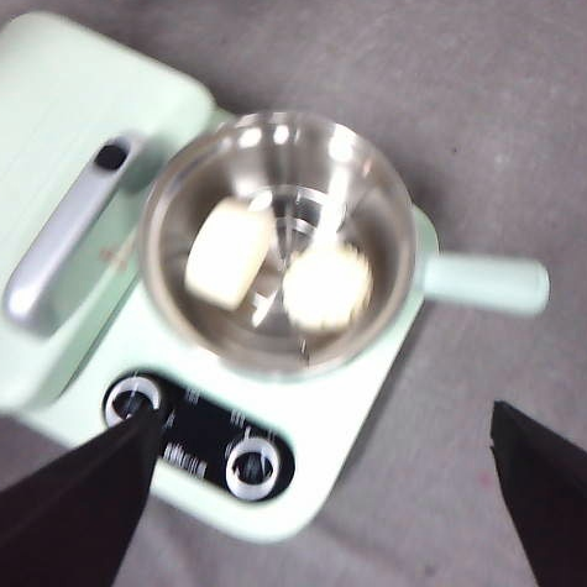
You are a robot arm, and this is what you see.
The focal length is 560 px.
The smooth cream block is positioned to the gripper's left.
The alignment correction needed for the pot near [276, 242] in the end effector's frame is 31 millimetres to the left and 24 millimetres down.
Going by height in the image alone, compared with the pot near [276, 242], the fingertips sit lower.
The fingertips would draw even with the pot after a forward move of 222 millimetres.
